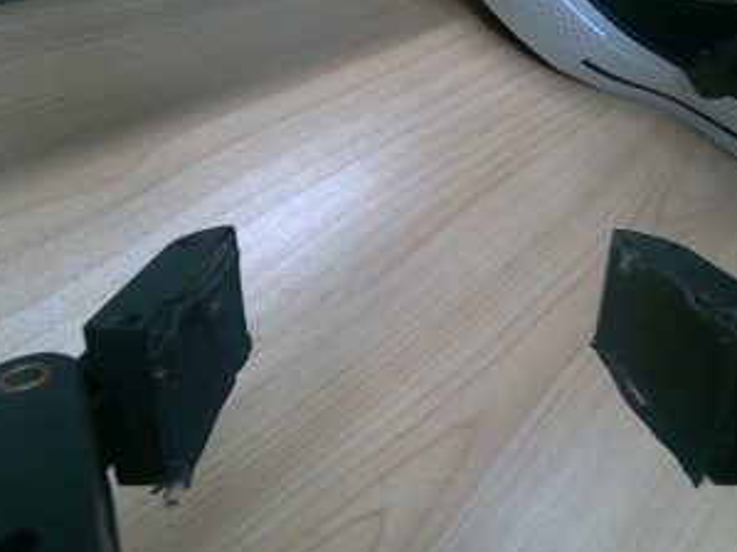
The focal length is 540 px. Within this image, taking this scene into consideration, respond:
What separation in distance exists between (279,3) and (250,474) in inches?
6.88

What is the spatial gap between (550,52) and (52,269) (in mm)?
222

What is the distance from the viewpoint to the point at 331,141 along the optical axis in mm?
193

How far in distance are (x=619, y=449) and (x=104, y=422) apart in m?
0.169

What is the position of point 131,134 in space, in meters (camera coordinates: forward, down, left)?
(0.167, -0.044, 0.073)

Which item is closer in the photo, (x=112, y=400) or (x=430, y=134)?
(x=112, y=400)

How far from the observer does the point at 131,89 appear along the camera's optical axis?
173 mm

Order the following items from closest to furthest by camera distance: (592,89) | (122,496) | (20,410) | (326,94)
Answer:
1. (20,410)
2. (122,496)
3. (326,94)
4. (592,89)

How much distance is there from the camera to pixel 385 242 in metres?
0.183

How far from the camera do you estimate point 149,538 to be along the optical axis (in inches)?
5.00

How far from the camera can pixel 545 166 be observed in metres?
0.228

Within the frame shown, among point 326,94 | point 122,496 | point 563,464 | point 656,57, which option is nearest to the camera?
point 122,496

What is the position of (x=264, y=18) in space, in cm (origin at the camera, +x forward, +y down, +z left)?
(20.6, -9.9, 3.9)

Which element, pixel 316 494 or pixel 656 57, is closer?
pixel 316 494

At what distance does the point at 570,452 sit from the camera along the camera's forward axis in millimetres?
175

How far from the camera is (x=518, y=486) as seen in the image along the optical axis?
6.44 inches

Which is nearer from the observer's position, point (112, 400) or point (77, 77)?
point (112, 400)

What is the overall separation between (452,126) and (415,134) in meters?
0.019

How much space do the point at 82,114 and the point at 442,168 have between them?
123mm

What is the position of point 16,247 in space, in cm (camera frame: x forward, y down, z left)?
(14.3, -0.7, 9.2)

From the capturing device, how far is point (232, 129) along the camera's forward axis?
181mm

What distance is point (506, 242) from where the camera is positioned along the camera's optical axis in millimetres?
202

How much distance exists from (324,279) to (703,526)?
0.515 feet
